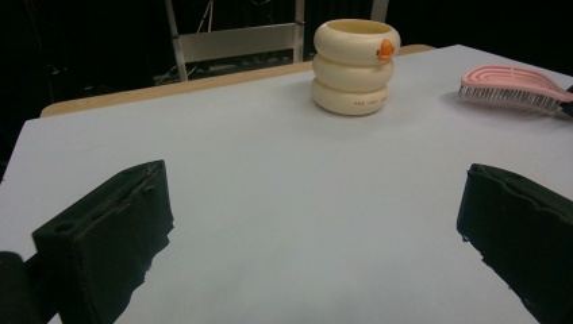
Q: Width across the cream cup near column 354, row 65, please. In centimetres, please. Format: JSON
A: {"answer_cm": 10}
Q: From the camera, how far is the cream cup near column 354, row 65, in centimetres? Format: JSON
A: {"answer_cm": 34}
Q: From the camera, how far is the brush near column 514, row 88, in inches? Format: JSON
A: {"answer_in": 15}
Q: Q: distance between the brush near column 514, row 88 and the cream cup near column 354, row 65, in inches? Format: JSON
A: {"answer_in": 9}
